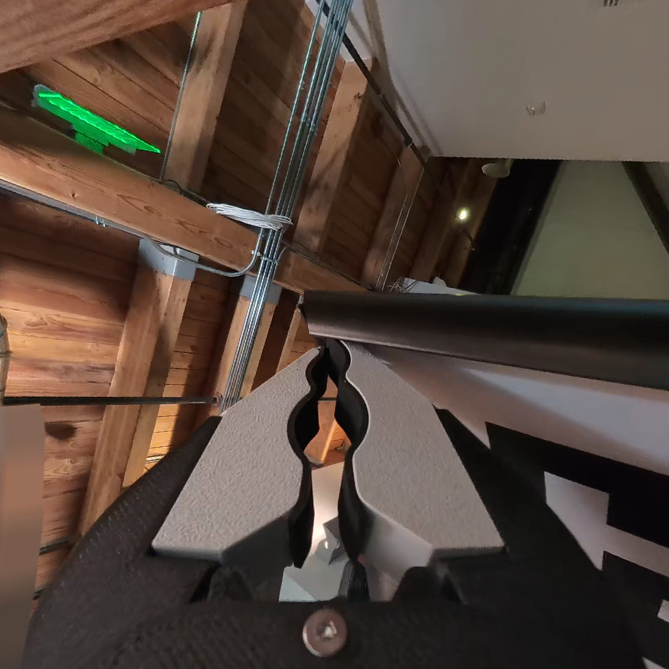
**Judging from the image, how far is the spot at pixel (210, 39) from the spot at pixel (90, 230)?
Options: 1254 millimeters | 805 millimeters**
1254 millimeters

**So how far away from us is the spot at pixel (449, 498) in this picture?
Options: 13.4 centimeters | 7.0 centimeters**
7.0 centimeters

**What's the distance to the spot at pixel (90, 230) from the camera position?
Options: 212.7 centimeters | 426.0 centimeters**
212.7 centimeters

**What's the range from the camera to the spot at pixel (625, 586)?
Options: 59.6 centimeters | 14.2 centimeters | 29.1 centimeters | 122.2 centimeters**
14.2 centimeters

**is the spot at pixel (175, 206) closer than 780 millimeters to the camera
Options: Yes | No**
No

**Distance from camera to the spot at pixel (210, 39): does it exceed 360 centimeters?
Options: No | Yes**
No

